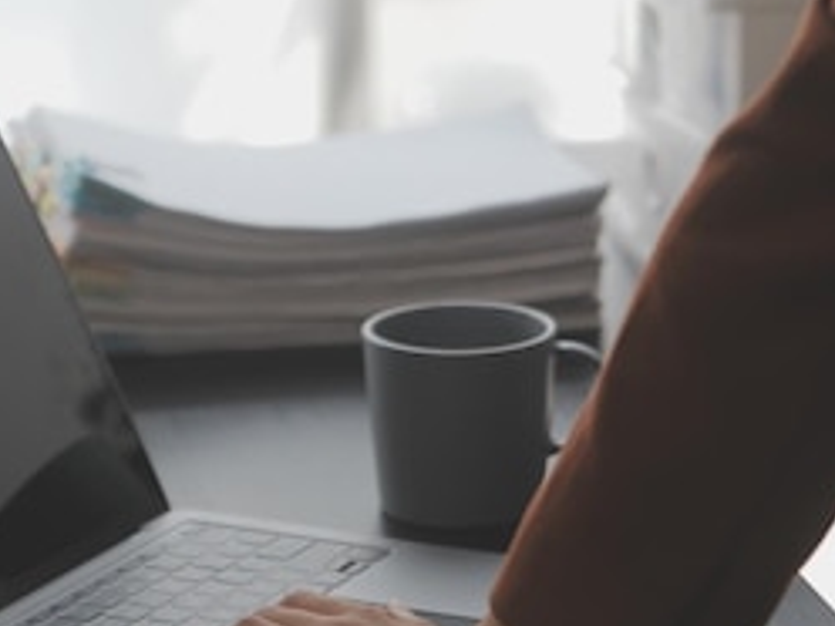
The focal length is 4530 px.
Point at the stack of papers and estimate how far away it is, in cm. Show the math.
Location: (311, 230)
Endpoints: (55, 230), (594, 223)
Span in pixels = sqrt((594 - 55)^2 + (230 - 223)^2) = 539 px
Physical span: about 24.6 cm
Distance from the camera = focal length * physical span / span in pixels = 4530 * 24.6 / 539 = 206.7 cm
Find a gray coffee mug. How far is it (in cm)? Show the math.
Location: (462, 408)
Endpoints: (446, 530), (479, 301)
Span in pixels = sqrt((479 - 446)^2 + (530 - 301)^2) = 231 px
Physical span: about 9.2 cm
Distance from the camera = focal length * physical span / span in pixels = 4530 * 9.2 / 231 = 180.4 cm
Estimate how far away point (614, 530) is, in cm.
146.2
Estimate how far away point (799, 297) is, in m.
1.422
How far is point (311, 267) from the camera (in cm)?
206.8
